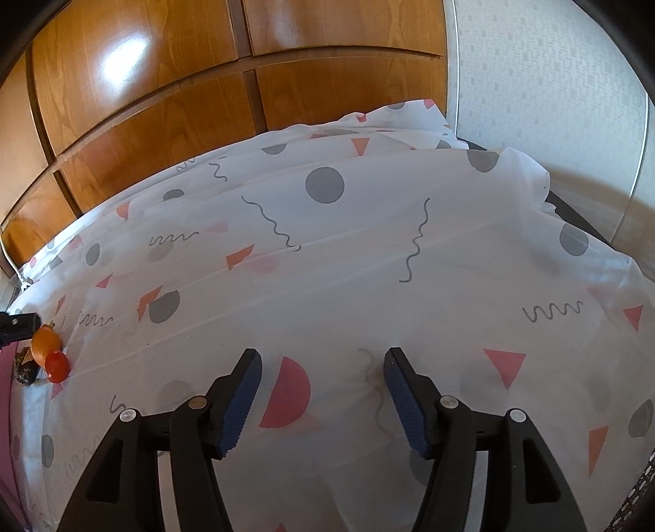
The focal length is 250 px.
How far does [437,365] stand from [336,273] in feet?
0.277

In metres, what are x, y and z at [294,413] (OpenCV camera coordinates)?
(-0.012, 0.061, 0.108)

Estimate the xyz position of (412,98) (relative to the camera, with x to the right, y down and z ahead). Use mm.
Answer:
(175, -360, 362)

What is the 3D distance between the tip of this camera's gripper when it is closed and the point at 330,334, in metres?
0.013

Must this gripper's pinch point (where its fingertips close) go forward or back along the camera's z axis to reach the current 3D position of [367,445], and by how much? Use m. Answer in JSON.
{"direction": "back", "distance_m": 0.036}

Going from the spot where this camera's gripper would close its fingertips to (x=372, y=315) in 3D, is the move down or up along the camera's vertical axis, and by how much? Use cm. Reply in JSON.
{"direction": "up", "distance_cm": 2.0}

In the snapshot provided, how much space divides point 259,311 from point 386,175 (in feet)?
0.456

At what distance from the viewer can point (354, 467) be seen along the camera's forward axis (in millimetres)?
87

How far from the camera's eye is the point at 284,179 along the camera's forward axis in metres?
0.198

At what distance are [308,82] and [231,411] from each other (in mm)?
435

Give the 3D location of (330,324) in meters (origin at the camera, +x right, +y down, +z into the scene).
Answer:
(0.005, 0.021, 0.139)

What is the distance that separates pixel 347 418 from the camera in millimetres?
104

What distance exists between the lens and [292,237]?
0.642 feet

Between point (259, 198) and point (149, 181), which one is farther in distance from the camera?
point (149, 181)

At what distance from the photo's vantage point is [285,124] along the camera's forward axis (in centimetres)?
35.1

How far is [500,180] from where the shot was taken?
156 mm

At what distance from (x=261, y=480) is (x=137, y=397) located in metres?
0.095

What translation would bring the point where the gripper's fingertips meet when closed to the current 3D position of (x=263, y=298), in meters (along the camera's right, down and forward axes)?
(-0.037, -0.028, 0.027)

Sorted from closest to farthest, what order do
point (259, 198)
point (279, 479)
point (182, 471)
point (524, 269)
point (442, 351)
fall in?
point (182, 471), point (279, 479), point (442, 351), point (524, 269), point (259, 198)

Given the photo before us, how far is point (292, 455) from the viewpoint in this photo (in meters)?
0.094

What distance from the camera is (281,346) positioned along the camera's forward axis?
13.3cm

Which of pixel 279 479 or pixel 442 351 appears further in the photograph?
pixel 442 351

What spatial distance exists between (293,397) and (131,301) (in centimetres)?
16.7

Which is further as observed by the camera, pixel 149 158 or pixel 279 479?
pixel 149 158

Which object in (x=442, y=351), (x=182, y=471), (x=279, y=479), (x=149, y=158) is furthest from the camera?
(x=149, y=158)

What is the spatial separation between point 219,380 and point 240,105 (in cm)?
39.5

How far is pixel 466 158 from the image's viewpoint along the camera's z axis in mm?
160
